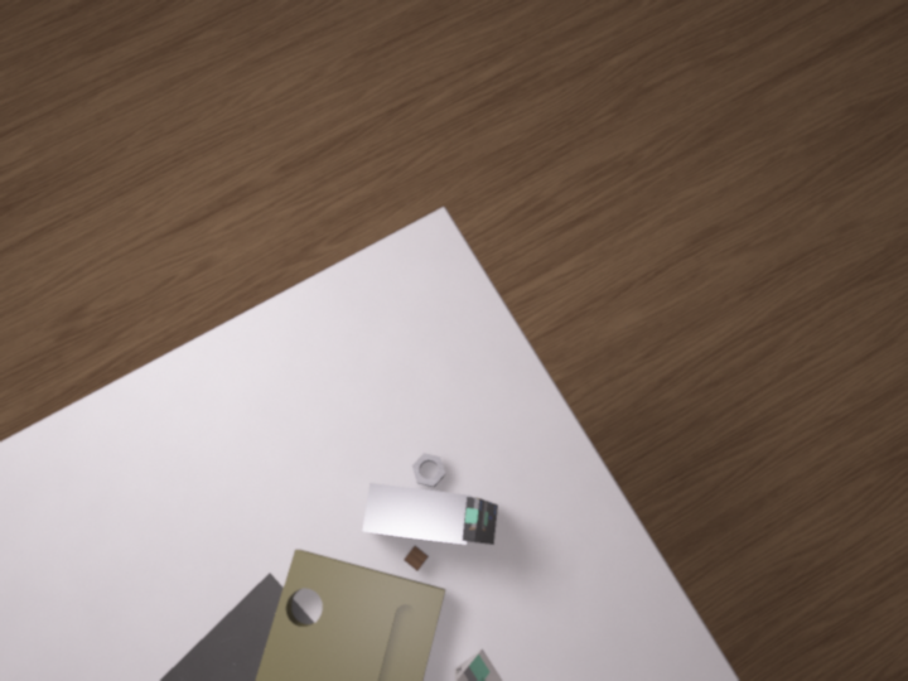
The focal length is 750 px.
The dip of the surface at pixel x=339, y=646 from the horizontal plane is 0°.
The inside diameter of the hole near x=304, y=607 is 3.7 centimeters.
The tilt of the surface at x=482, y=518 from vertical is 17°.
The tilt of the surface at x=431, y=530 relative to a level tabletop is 0°.
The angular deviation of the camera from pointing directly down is 15°.
